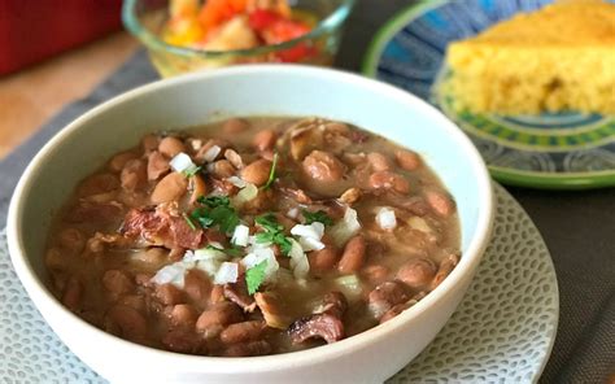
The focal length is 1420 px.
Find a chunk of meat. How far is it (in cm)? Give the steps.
Location: (161, 228)
Edges: (125, 218), (201, 239)
Apparent size = √((201 − 125)² + (239 − 218)²) = 79 px
True size ≈ 2.8 cm
Depth = focal length × true size ÷ apparent size = 1420 × 2.8 ÷ 79 = 50.3 cm
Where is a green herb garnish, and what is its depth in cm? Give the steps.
Location: (216, 213)
Edges: (196, 208), (238, 221)
Apparent size = √((238 − 196)² + (221 − 208)²) = 44 px
True size ≈ 1.5 cm
Depth = focal length × true size ÷ apparent size = 1420 × 1.5 ÷ 44 = 48.4 cm
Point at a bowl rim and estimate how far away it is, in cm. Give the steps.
Location: (275, 360)
Edges: (11, 254), (493, 208)
Apparent size = √((493 − 11)² + (254 − 208)²) = 484 px
True size ≈ 15.6 cm
Depth = focal length × true size ÷ apparent size = 1420 × 15.6 ÷ 484 = 45.8 cm
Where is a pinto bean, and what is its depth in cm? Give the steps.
Location: (218, 315)
Edges: (196, 323), (240, 309)
Apparent size = √((240 − 196)² + (323 − 309)²) = 46 px
True size ≈ 1.5 cm
Depth = focal length × true size ÷ apparent size = 1420 × 1.5 ÷ 46 = 46.3 cm
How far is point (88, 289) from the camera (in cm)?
48.5
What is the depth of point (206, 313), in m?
0.469
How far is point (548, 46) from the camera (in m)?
0.661
